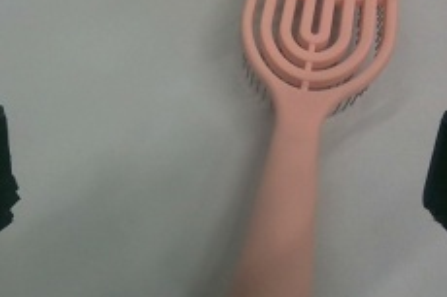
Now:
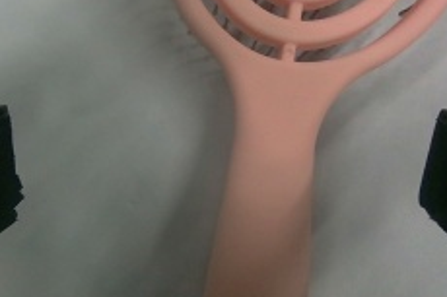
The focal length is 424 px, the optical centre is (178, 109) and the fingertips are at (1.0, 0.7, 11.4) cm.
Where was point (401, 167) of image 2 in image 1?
[383, 175]
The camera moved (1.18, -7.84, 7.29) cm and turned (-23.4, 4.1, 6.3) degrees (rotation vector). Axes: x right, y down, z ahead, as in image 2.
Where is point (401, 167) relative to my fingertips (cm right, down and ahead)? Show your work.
In image 1: (383, 175)
Lens distortion: small
Corrected for the turn = (383, 175) rotated by (23.4, -4.1, -6.3) degrees = (348, -22)
Shift in y = -22 - 167 = -189 px
Pixels from centre = -22 - 109 = -131 px
Depth = (focal length * move down - pixels from centre * move ahead) / shift = (424 * (-7.84) - (-131) * 7.29) / (-189) = (-3324.16 - (-954.99)) / (-189) = -2369.17 / (-189) = 12.5 cm
Right of the camera = (x - centre x) * depth / focal length = (401 - 178) * 12.5 / 424 = 6.6 cm
Down from the camera = (y - centre y) * depth / focal length = (167 - 109) * 12.5 / 424 = 1.7 cm
From the fingertips = (right, down, depth) - fingertips = (6.6, 1.7, 12.5) - (1.0, 0.7, 11.4) = (5.6, 1.0, 1.1) cm
Would closing now pinch that exact spot? no
